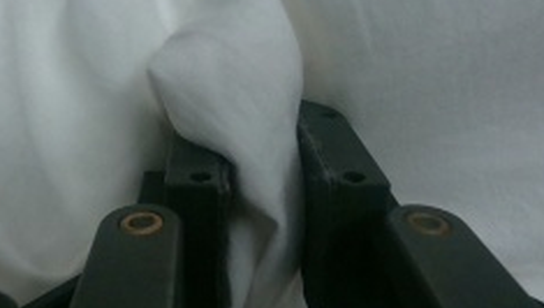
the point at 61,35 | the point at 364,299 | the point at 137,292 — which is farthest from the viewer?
the point at 61,35

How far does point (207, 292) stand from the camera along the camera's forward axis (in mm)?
80

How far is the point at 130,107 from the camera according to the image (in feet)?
0.328

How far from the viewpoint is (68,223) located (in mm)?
98

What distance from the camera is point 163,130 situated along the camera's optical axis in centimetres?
10.0

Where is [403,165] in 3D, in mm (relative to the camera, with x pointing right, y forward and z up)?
(30, 121, -3)

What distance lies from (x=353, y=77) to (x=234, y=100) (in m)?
0.033

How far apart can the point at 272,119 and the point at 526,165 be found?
7.0 centimetres

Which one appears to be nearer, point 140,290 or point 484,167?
point 140,290

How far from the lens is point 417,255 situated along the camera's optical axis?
0.214ft

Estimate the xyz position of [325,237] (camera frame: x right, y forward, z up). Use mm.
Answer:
(8, 79, -13)

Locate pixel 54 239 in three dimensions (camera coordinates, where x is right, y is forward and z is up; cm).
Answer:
(-4.4, 9.8, -1.7)

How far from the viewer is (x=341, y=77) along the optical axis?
0.107m

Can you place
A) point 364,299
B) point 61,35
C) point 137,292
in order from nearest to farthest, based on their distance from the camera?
point 137,292 < point 364,299 < point 61,35

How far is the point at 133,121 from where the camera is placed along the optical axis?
100mm

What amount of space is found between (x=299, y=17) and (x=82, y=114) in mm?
49

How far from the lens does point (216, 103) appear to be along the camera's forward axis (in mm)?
85

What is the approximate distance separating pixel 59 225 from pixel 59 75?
0.031 metres

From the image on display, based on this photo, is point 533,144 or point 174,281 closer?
point 174,281

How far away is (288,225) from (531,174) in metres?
0.070

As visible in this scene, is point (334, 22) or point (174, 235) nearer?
point (174, 235)

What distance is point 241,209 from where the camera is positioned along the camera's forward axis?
3.38 inches
